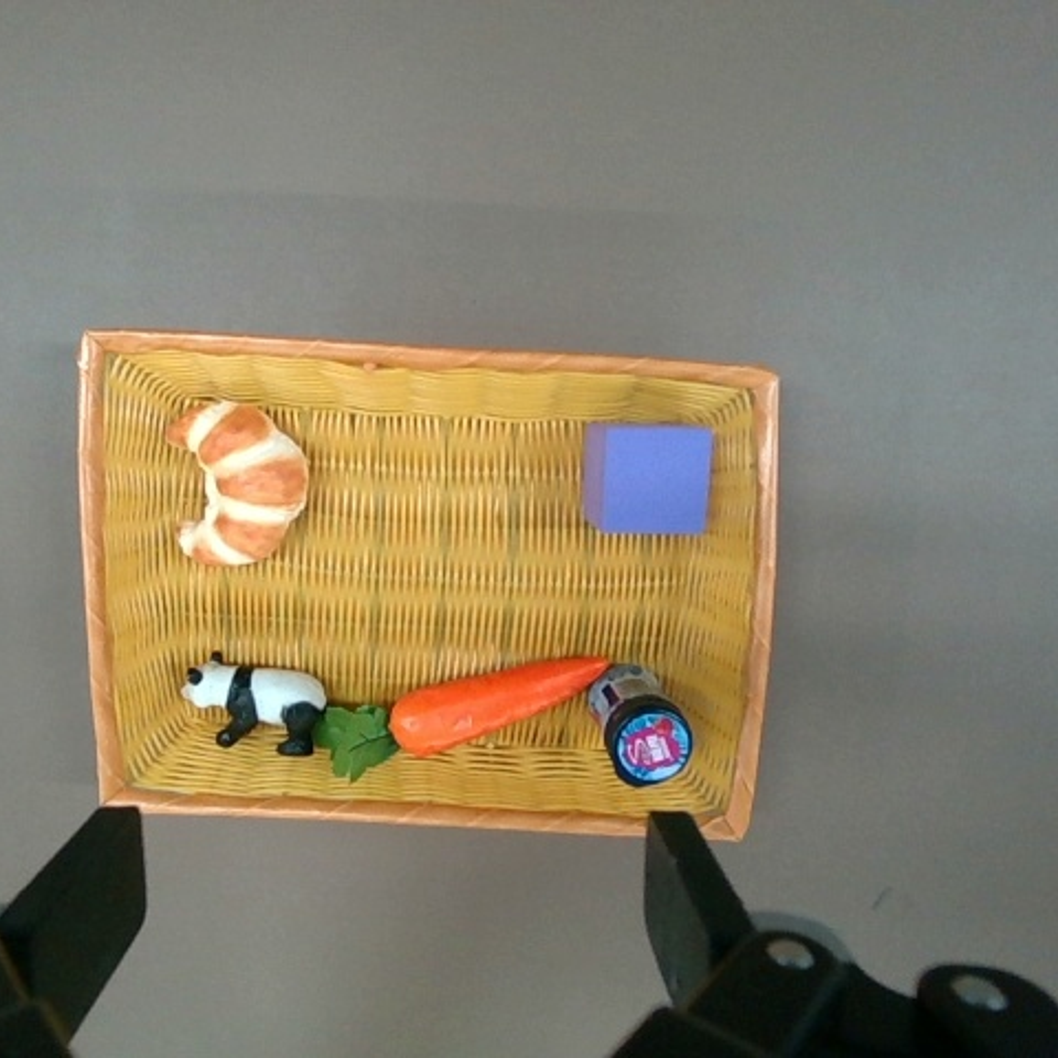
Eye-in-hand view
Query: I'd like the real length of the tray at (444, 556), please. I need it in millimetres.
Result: 396
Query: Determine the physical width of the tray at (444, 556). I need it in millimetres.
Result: 278
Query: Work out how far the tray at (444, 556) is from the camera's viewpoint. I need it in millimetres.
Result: 551
